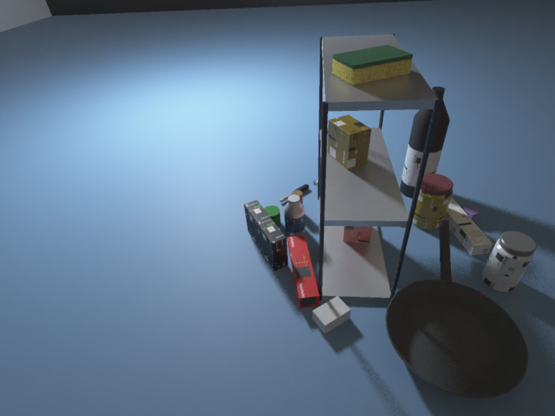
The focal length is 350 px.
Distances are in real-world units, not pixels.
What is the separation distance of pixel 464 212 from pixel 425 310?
327 millimetres

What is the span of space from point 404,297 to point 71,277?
789 millimetres

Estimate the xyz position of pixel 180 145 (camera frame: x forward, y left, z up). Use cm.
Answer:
(137.1, 38.2, 24.8)

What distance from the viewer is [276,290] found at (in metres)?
0.794

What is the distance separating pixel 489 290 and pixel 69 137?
5.286ft

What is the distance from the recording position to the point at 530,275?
0.782m

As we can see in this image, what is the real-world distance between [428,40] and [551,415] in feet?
7.668

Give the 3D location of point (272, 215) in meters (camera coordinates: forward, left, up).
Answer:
(0.928, 0.012, -0.021)

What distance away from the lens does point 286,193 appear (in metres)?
1.079

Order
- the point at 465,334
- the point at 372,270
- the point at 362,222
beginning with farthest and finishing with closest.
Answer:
the point at 372,270
the point at 465,334
the point at 362,222

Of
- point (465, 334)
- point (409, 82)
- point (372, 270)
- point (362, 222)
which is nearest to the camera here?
point (409, 82)

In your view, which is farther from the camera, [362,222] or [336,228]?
[336,228]

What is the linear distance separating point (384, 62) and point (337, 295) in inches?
18.65

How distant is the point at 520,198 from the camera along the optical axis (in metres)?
0.992

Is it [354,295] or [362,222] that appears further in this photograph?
[354,295]

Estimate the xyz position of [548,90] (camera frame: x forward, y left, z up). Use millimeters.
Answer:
(1563, -1221, 530)

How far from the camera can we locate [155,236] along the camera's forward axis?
3.160 feet

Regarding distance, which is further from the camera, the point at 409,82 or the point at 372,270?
the point at 372,270

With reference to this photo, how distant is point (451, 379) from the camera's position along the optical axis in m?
0.614

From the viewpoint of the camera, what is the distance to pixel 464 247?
85.9 cm

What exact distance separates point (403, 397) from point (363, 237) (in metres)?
0.363

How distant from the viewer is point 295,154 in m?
1.262

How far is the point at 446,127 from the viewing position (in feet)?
2.909
